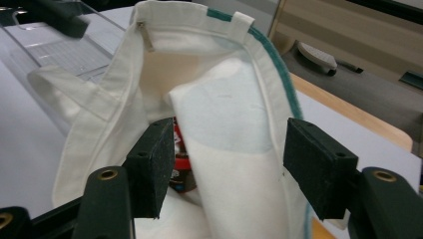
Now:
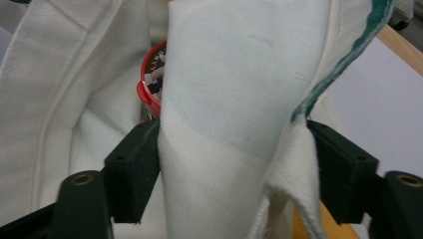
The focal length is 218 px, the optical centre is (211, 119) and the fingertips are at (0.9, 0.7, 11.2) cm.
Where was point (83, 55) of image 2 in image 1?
[104, 135]
